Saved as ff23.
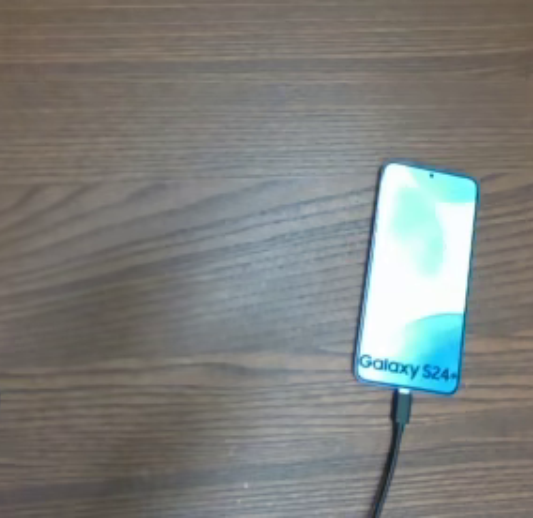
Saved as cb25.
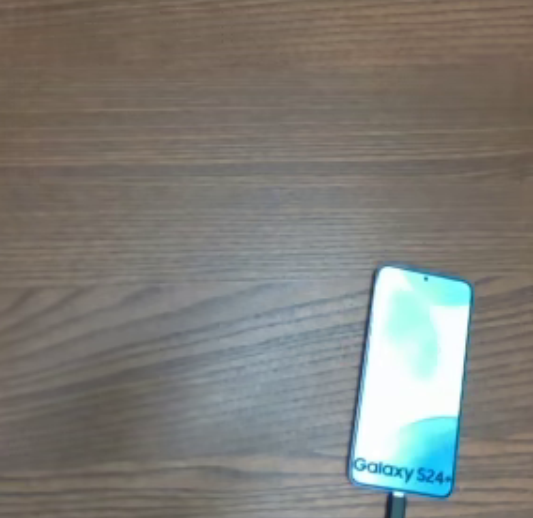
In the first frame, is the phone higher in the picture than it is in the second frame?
Yes
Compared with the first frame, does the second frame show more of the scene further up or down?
Up
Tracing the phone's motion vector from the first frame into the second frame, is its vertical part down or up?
Down
